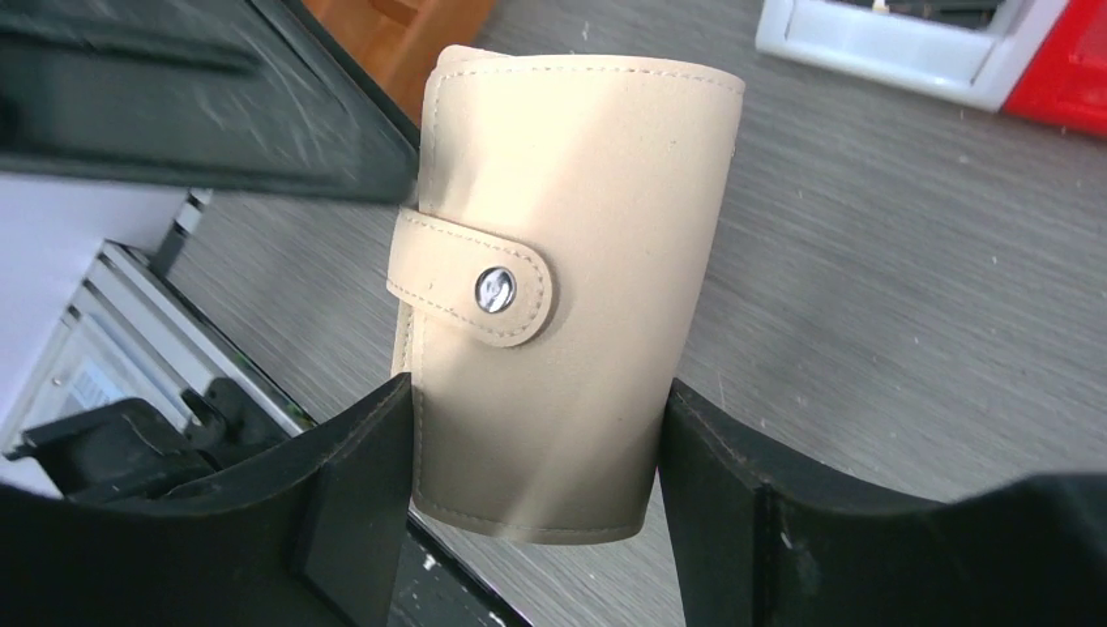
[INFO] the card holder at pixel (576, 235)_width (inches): 3
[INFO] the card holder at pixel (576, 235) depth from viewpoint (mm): 115
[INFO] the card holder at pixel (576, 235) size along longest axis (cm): 10
